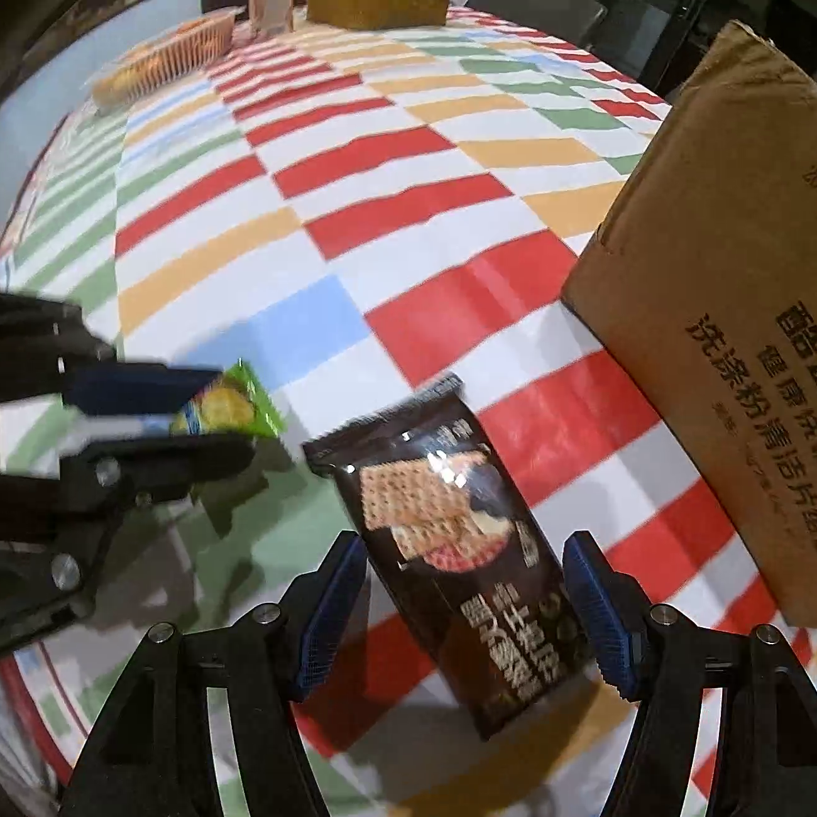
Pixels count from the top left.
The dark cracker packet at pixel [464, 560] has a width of fifty-three millimetres.
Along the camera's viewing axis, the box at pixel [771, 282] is eighty-two millimetres out.
